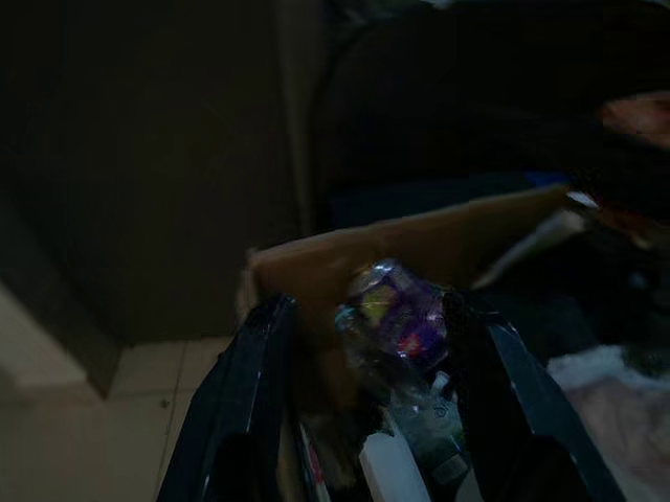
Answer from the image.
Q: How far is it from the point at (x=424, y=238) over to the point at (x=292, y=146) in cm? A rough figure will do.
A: 33 cm
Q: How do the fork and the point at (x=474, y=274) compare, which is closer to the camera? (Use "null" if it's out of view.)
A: null
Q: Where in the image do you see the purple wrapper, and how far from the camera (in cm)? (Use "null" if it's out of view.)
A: (x=403, y=314), 35 cm
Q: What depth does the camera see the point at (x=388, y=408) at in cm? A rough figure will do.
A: 31 cm
